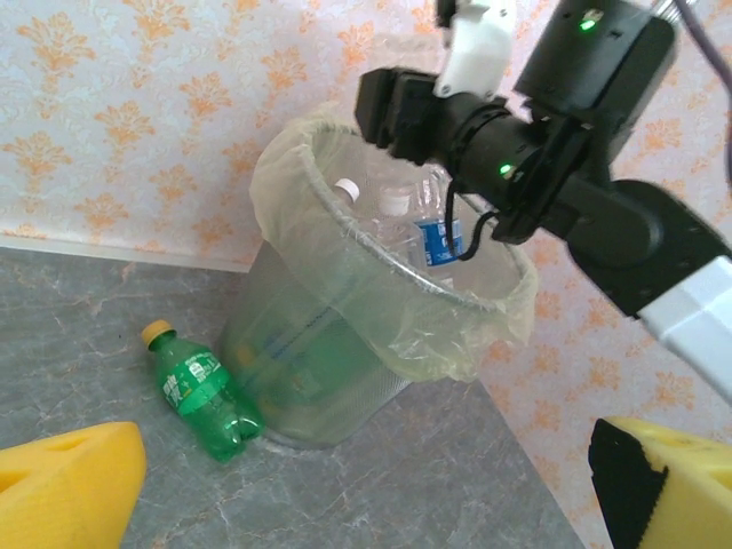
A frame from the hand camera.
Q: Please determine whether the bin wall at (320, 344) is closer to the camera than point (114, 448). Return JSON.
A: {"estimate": false}
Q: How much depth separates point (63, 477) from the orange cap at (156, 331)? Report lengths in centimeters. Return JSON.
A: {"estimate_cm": 39.7}
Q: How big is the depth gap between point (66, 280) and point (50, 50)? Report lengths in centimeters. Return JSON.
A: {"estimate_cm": 8.3}
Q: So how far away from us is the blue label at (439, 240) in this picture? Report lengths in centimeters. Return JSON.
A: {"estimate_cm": 49.7}
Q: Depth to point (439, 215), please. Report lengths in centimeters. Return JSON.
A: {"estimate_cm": 52.3}
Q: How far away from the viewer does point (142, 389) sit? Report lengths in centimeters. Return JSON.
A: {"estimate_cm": 45.9}
